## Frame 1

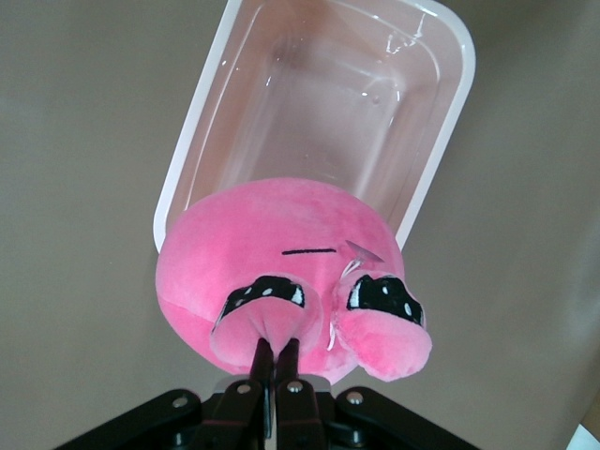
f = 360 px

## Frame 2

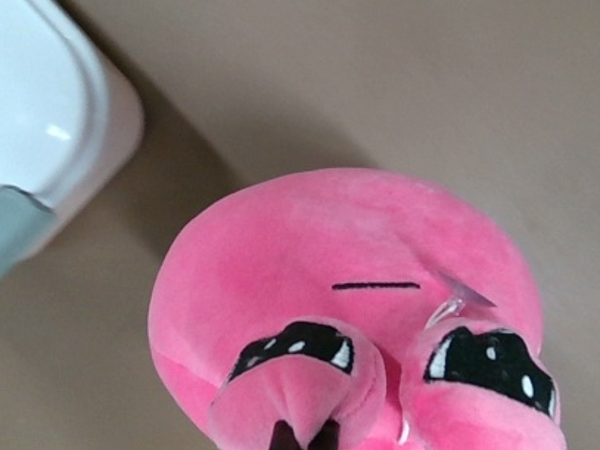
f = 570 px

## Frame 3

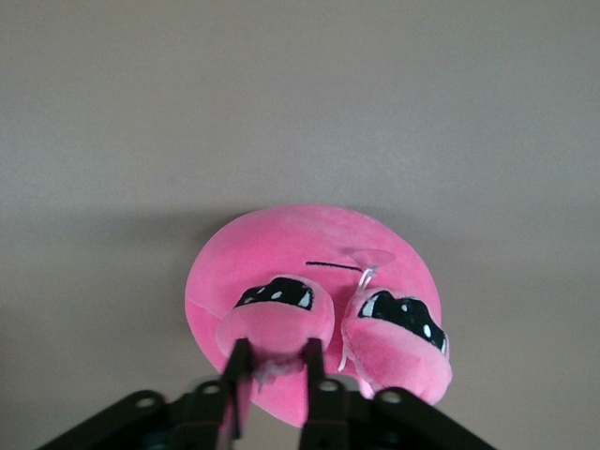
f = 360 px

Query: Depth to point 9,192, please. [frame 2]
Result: 35.6 cm
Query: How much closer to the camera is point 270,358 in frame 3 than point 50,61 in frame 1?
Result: 30.5 cm
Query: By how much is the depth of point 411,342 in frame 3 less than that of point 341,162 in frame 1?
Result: 31.9 cm
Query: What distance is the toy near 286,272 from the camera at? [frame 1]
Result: 20.0 cm
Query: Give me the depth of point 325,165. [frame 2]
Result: 48.4 cm
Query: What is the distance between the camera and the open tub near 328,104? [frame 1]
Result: 47.4 cm
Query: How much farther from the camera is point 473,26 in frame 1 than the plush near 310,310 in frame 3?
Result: 30.3 cm
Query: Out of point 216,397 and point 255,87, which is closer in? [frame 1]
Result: Point 216,397
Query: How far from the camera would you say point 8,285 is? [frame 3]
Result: 33.8 cm
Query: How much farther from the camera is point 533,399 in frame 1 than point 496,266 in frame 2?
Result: 32.8 cm
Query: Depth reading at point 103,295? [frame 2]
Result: 51.5 cm
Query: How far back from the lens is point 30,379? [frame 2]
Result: 53.0 cm
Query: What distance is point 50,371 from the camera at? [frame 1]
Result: 51.7 cm
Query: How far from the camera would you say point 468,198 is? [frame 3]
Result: 33.8 cm
